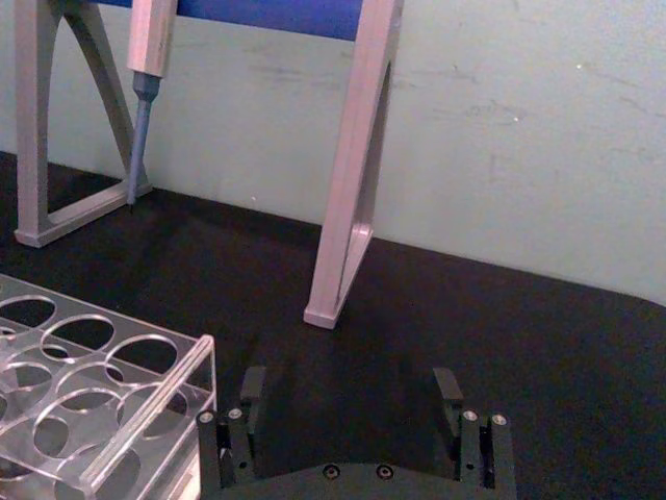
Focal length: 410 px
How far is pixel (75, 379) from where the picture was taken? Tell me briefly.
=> The depth of pixel (75, 379) is 0.187 meters.
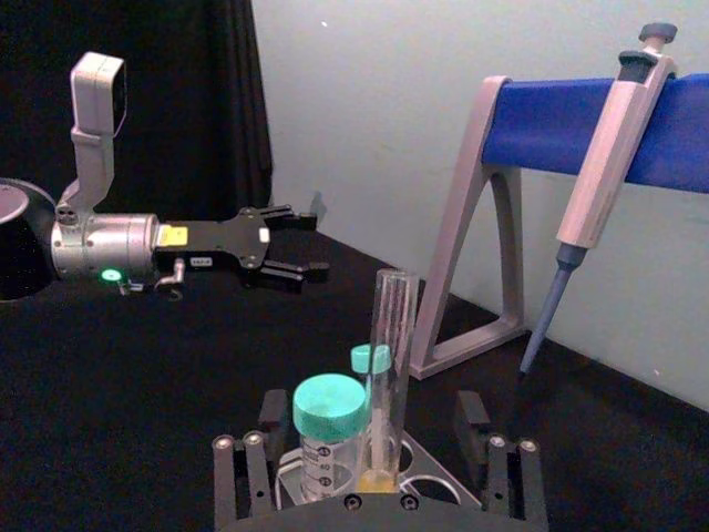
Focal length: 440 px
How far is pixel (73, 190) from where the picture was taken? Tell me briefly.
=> The depth of pixel (73, 190) is 0.329 meters.
